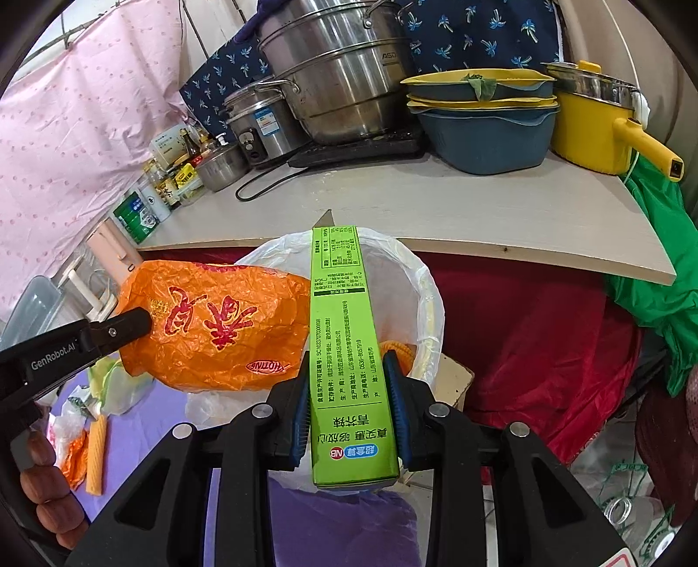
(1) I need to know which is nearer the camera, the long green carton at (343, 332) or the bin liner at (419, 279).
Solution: long green carton
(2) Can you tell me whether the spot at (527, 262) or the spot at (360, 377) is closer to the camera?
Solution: spot at (360, 377)
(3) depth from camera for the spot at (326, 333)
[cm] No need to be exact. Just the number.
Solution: 11
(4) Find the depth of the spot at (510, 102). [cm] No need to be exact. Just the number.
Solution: 21
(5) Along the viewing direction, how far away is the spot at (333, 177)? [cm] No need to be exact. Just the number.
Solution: 46
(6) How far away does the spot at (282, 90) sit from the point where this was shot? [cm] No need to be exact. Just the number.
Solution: 41
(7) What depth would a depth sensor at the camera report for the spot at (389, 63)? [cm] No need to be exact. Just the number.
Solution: 33
